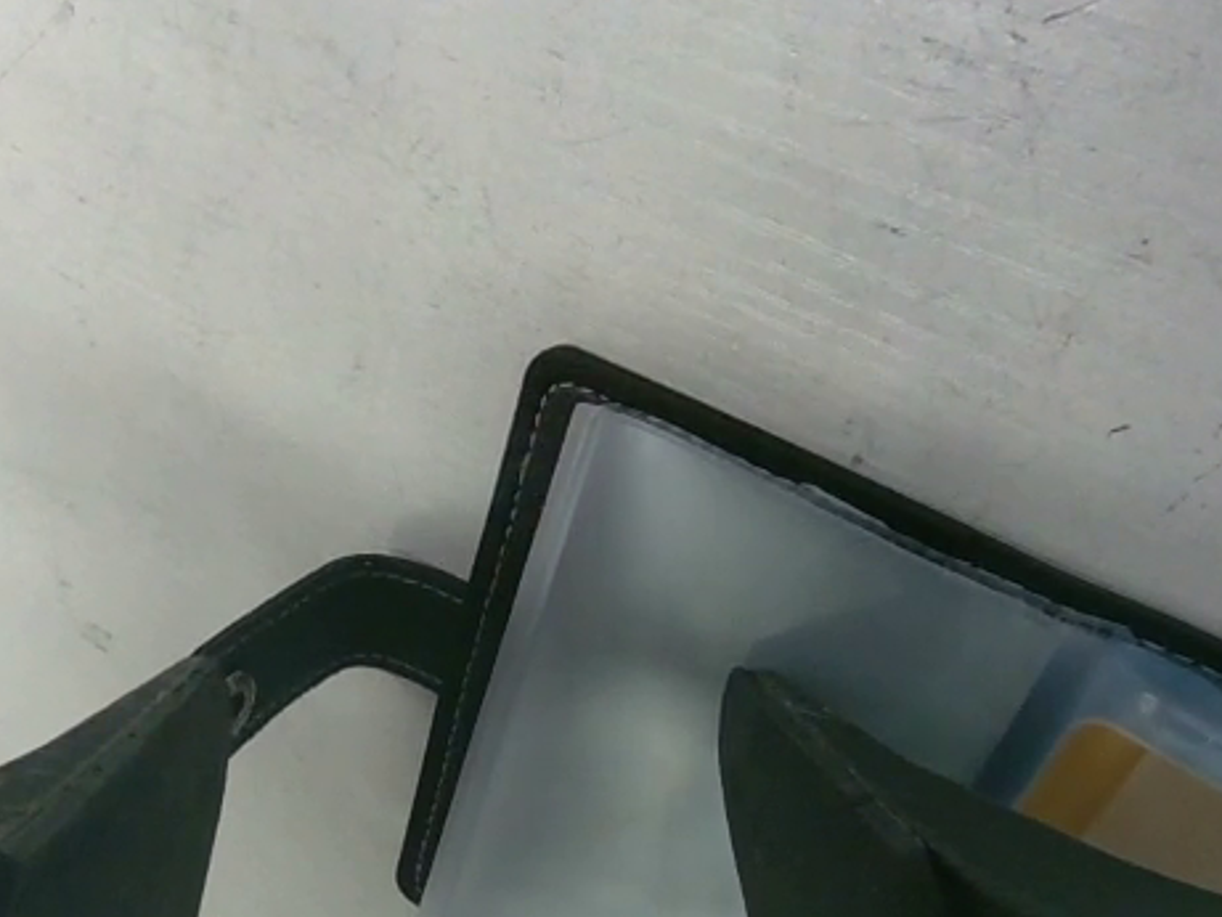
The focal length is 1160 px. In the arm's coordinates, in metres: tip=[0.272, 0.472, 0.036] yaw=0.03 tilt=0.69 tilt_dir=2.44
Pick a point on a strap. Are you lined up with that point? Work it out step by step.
Strap: pixel (375, 610)
Where the gripper would land if it went straight down: (517, 643)
Offset right in the image ≈ -0.028 m
Offset up in the image ≈ -0.005 m (as if seen from straight overhead; perspective puts the point's pixel above the landing spot)
Image right, in the arm's axes = (cos(yaw), sin(yaw)) = (cos(0.03), sin(0.03)) = (1.000, 0.030)
Image up, in the arm's axes = (-sin(yaw), cos(yaw)) = (-0.030, 1.000)
Move = offset right × image right + offset up × image up = -0.028 × (1.000, 0.030) + (-0.005) × (-0.030, 1.000) = (-0.028, -0.006) m
Target = tip + move = (0.272, 0.472) + (-0.028, -0.006) = (0.244, 0.466) m
Distance to move = √((-0.028)² + (-0.006)²) = 0.029 m
Lined up (within 0.02 m)? 0.029 ≥ 0.02, so no
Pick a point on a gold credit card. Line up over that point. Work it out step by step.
Gold credit card: pixel (1117, 793)
Where the gripper would land if it went straight down: (517, 643)
Offset right in the image ≈ 0.074 m
Offset up in the image ≈ 0.004 m
Image right, in the arm's axes = (cos(yaw), sin(yaw)) = (cos(0.03), sin(0.03)) = (1.000, 0.030)
Image up, in the arm's axes = (-sin(yaw), cos(yaw)) = (-0.030, 1.000)
Move = offset right × image right + offset up × image up = 0.074 × (1.000, 0.030) + 0.004 × (-0.030, 1.000) = (0.074, 0.006) m
Target = tip + move = (0.272, 0.472) + (0.074, 0.006) = (0.346, 0.478) m
Distance to move = √(0.074² + 0.006²) = 0.074 m
Lined up already (within 0.02 m)? 0.074 ≥ 0.02, so no
